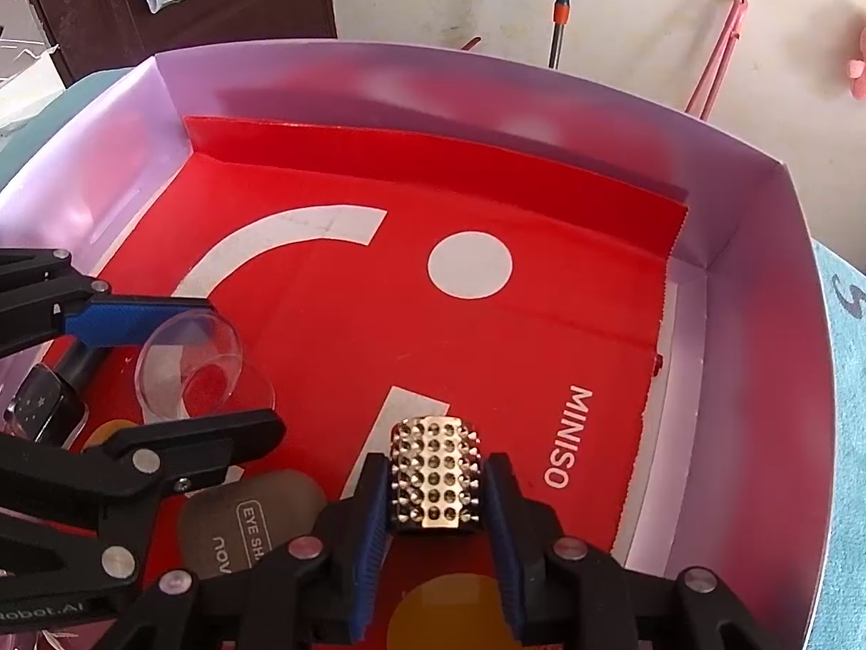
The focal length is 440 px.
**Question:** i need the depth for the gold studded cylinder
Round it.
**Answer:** 11 centimeters

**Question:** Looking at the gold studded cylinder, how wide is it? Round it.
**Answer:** 2 centimeters

